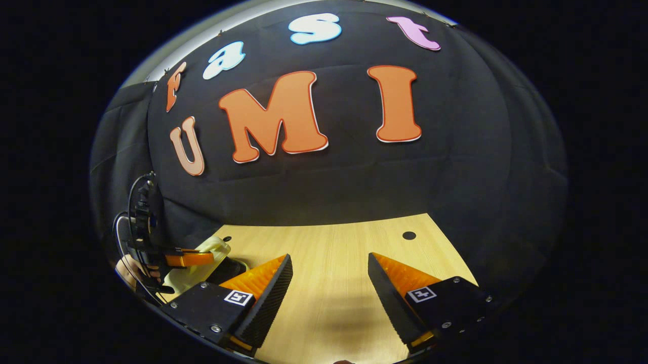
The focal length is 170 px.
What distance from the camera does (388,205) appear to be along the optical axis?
60.5 centimetres

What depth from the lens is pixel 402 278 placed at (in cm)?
9.2

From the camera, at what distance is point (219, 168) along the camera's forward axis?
1.853 ft

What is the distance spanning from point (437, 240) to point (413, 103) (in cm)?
54.4

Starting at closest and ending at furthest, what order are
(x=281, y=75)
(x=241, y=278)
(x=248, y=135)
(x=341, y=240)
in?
(x=241, y=278) < (x=281, y=75) < (x=248, y=135) < (x=341, y=240)

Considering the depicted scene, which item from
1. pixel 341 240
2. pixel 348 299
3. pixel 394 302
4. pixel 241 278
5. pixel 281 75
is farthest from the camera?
pixel 341 240

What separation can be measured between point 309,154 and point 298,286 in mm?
475

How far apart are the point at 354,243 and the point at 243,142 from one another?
1.882ft

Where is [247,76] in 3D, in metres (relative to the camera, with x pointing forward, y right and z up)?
(0.376, -0.257, 0.419)

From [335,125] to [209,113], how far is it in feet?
1.601

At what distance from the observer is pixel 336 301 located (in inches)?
13.08

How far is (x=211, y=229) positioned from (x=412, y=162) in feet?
3.511

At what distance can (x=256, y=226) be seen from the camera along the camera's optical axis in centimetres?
73.6

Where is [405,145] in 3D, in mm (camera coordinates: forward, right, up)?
(479, 271, 157)

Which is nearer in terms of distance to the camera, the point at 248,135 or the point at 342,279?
the point at 342,279

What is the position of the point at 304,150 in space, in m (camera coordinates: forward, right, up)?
(0.507, -0.066, 0.131)

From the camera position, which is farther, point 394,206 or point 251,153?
point 394,206

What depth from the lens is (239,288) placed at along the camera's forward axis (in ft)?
0.264

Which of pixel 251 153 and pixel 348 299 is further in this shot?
pixel 251 153

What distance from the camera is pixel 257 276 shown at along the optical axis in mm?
103

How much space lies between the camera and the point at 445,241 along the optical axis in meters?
0.433

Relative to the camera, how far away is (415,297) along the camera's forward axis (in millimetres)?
61

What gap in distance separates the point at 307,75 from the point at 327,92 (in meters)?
0.094
